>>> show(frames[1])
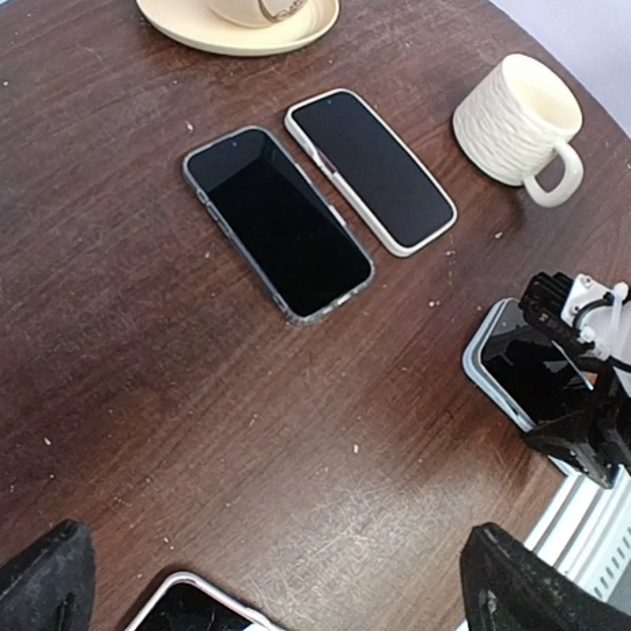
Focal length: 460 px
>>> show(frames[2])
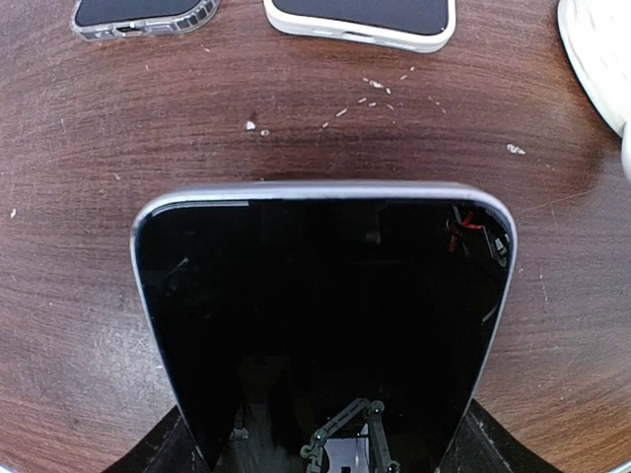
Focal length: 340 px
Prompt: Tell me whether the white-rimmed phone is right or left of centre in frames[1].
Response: left

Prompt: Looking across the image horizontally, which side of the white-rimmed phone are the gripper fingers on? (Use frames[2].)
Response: left

